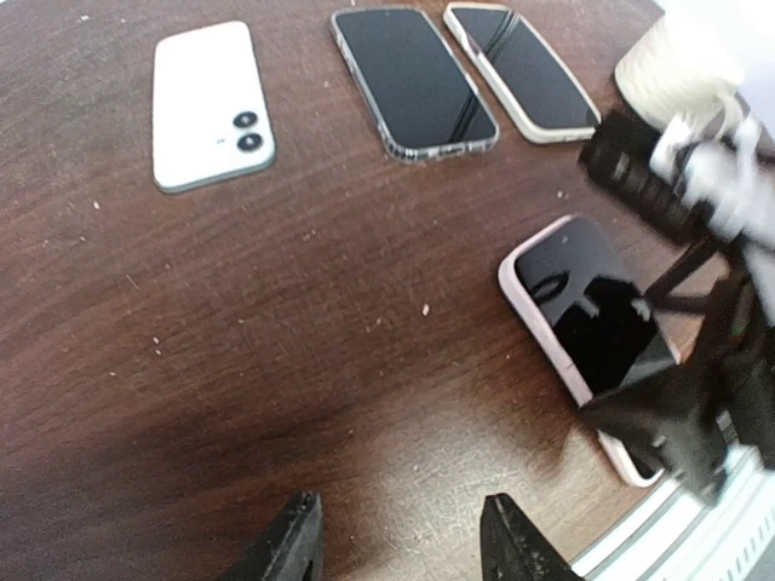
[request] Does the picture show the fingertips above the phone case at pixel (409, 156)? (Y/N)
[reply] N
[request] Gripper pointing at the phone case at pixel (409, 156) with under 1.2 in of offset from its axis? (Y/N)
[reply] N
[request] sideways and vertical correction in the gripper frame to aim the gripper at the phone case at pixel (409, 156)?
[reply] 0.1 in to the right / 2.8 in up
